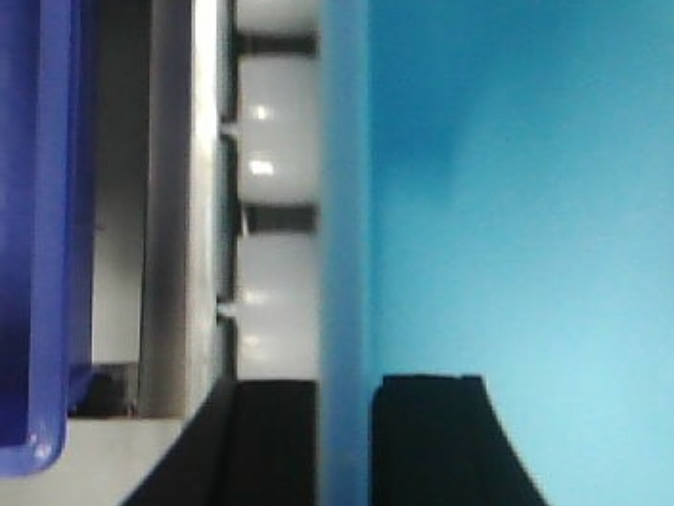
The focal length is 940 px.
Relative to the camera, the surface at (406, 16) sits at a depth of 208 millimetres.
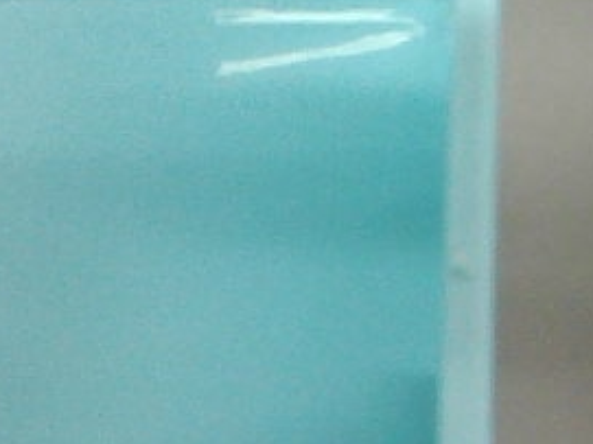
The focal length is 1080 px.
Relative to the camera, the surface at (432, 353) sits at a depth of 244 millimetres.
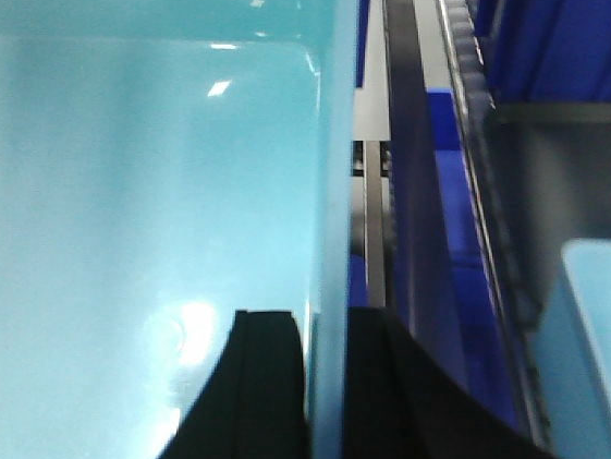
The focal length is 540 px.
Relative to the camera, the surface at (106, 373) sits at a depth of 184 millimetres.
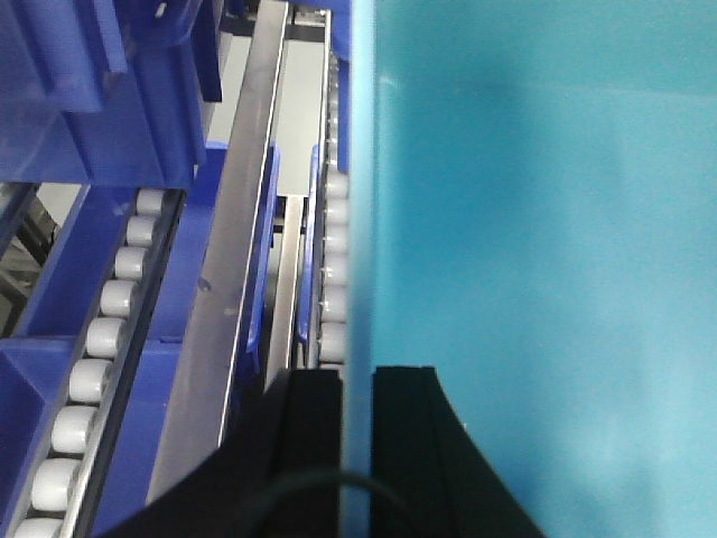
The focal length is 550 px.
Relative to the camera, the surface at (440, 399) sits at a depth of 99 millimetres.
